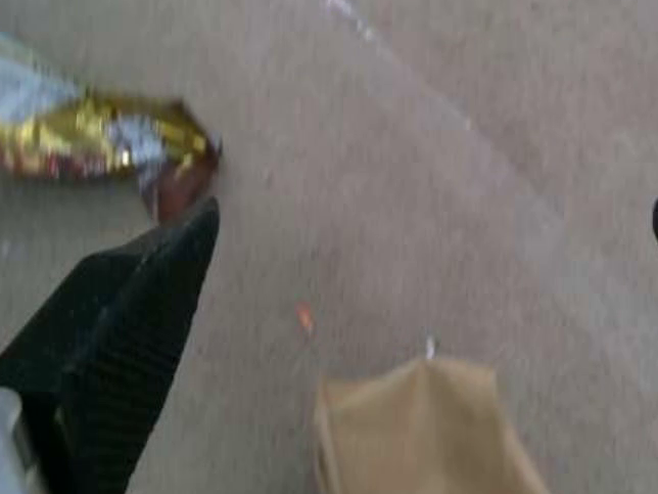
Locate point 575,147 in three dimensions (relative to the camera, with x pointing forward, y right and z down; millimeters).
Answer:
(313, 165, -49)

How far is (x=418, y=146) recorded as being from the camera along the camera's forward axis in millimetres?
293

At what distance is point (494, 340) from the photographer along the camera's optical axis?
0.825 feet

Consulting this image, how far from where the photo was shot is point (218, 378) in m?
0.234

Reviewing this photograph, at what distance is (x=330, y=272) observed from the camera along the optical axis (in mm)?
256

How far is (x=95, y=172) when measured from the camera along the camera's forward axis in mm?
254

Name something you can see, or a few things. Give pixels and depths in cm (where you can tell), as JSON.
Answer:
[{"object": "brown paper bag", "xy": [428, 444]}, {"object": "shiny wrapper", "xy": [55, 127], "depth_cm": 25.5}]

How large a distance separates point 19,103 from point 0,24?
0.058 metres

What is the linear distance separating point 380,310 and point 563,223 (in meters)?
0.125

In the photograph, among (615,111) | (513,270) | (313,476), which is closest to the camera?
(313,476)

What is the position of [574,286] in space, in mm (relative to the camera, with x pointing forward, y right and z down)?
(270, 140, 17)

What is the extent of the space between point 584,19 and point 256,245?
0.303 m

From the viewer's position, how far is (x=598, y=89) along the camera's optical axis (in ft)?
1.117

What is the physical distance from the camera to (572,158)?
1.010 feet

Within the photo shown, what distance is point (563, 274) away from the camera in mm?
272

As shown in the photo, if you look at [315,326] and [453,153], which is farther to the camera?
[453,153]

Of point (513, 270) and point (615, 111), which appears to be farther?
point (615, 111)

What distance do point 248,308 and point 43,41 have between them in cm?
16.4
